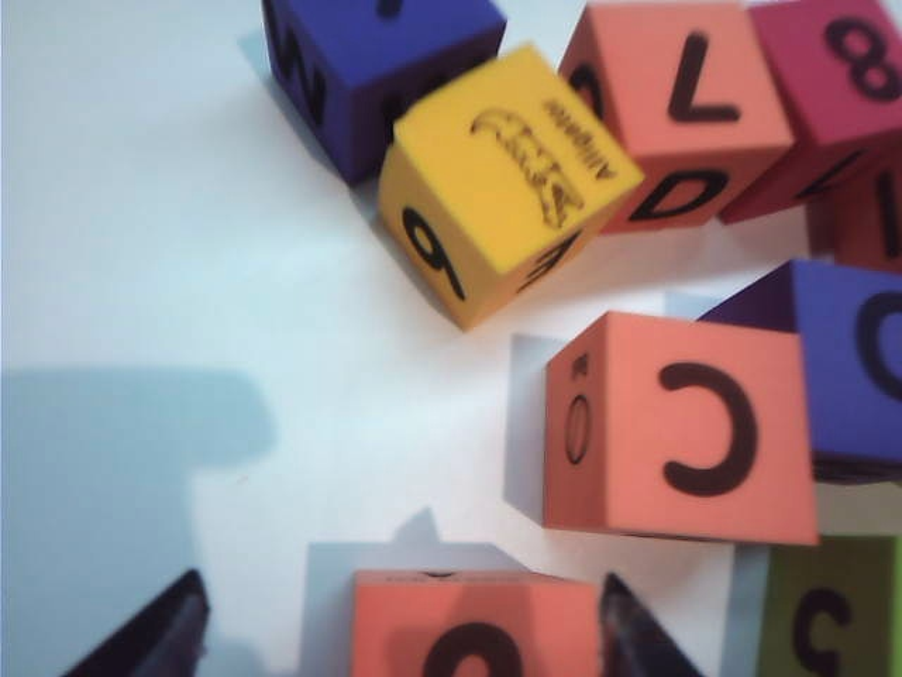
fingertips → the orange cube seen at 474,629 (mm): 38
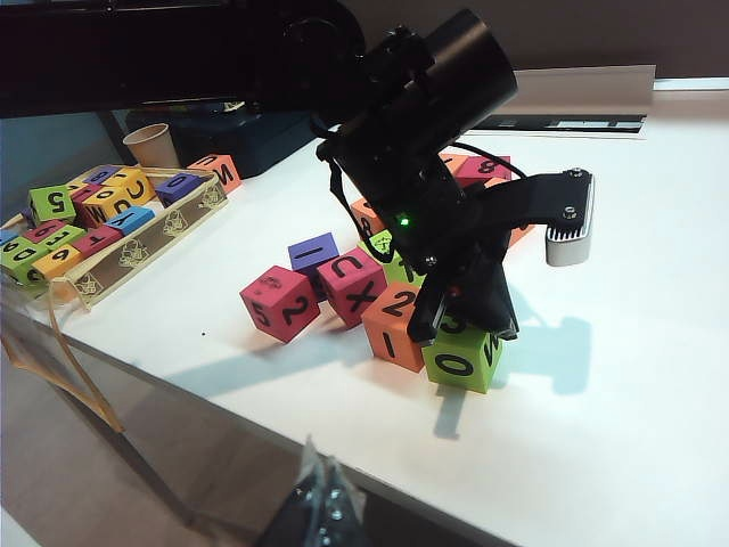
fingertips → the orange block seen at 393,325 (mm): 329
